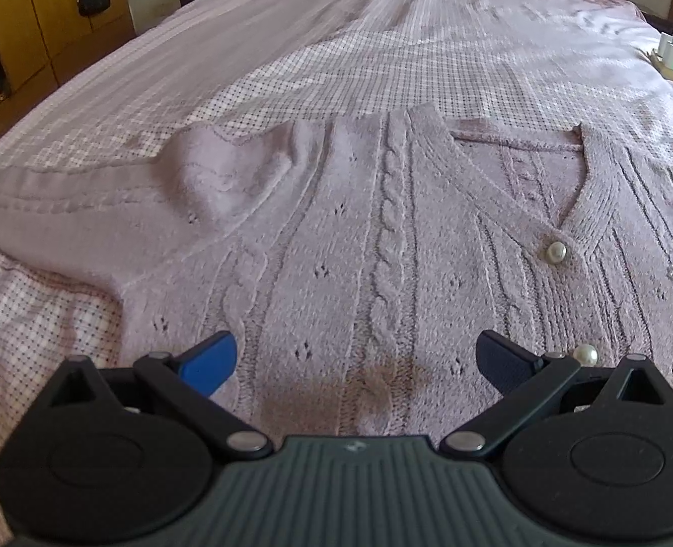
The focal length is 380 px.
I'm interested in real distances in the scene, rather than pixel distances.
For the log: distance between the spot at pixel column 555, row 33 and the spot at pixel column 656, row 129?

39.8cm

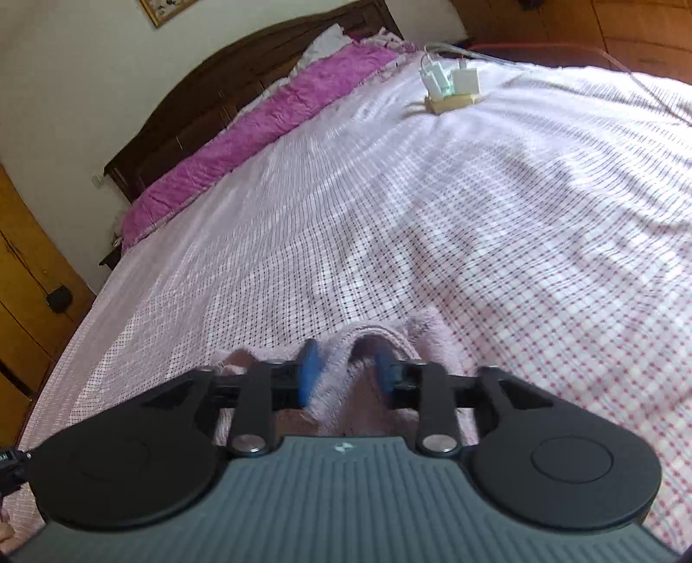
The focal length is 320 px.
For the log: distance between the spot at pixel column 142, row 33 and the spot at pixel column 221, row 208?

177.3cm

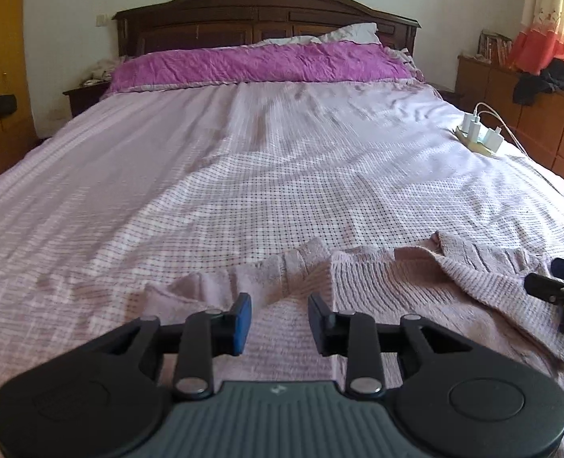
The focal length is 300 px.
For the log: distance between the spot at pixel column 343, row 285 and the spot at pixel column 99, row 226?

30.0cm

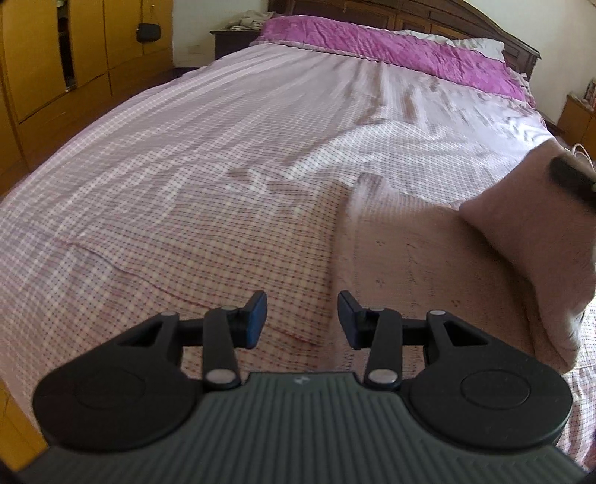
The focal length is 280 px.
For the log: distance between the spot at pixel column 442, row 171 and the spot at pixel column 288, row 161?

26.0cm

